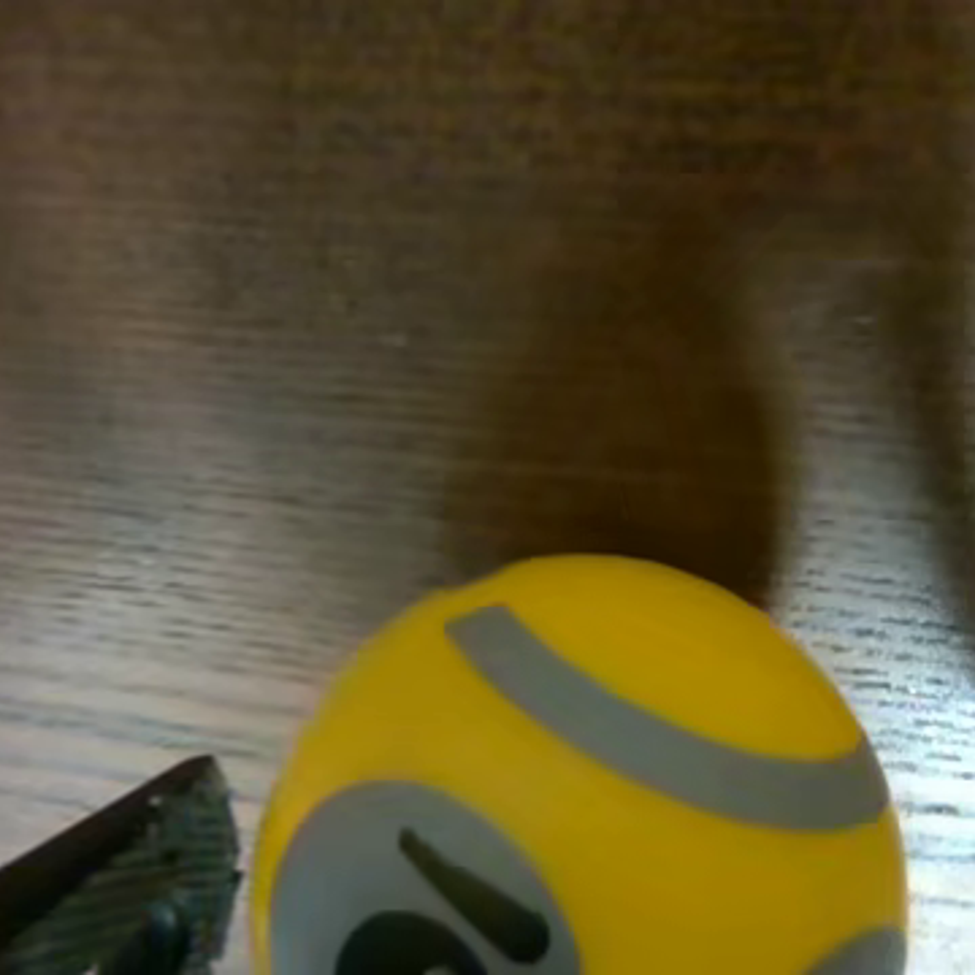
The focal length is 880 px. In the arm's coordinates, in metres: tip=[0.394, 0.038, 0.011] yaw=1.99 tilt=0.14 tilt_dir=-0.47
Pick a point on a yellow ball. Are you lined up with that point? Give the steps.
Yellow ball: at (578, 797)
Going straight down, the gripper lands at: (628, 667)
Offset right in the image ≈ 0.001 m
Offset up in the image ≈ 0.026 m, after correcting for the viewing angle (in raw pixels, the point is below the landing spot)
Image right, in the arm's axes = (cos(yaw), sin(yaw)) = (cos(1.99), sin(1.99)) = (-0.407, 0.913)
Image up, in the arm's axes = (-sin(yaw), cos(yaw)) = (-0.913, -0.407)
Move = offset right × image right + offset up × image up = 0.001 × (-0.407, 0.913) + 0.026 × (-0.913, -0.407) = (-0.024, -0.010) m
Target = tip + move = (0.394, 0.038) + (-0.024, -0.010) = (0.370, 0.028) m
Distance to move = √((-0.024)² + (-0.010)²) = 0.026 m
Lined up (within 0.02 m)? 0.026 ≥ 0.02, so no
